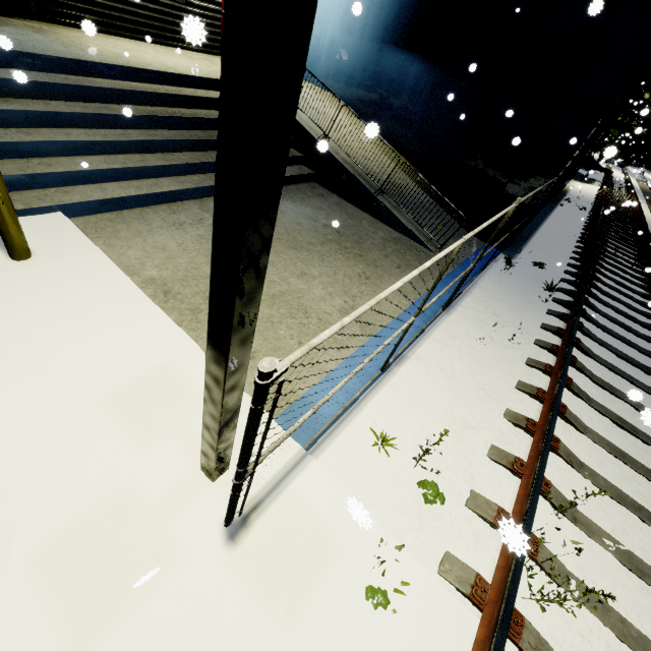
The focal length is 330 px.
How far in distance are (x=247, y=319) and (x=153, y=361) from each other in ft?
7.82

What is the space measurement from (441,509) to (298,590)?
1.63 metres

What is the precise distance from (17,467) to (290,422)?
224 cm

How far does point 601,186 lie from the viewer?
24641mm

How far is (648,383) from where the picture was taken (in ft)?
19.9

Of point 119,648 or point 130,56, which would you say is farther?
point 130,56

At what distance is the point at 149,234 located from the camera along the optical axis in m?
5.23

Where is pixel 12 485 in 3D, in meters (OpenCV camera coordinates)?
(-2.31, 1.19, 2.41)

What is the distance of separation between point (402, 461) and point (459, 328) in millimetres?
3081

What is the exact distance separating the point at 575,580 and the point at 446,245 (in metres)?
6.86

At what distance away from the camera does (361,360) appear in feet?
14.9

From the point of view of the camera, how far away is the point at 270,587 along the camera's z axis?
2.40 metres

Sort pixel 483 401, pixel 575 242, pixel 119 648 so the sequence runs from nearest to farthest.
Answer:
pixel 119 648
pixel 483 401
pixel 575 242

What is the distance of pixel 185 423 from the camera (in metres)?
3.10

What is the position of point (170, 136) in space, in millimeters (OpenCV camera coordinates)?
(-3096, -3766, 6496)

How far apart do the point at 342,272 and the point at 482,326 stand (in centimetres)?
283

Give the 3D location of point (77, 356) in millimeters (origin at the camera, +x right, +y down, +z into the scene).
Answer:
(-2483, 311, 3264)

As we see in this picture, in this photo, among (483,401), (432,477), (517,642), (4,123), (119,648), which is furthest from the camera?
(4,123)

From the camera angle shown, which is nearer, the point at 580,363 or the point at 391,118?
the point at 580,363

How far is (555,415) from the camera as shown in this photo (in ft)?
14.2

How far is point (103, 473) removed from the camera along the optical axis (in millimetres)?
2623

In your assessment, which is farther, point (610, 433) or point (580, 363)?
point (580, 363)

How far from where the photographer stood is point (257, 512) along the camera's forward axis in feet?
8.95
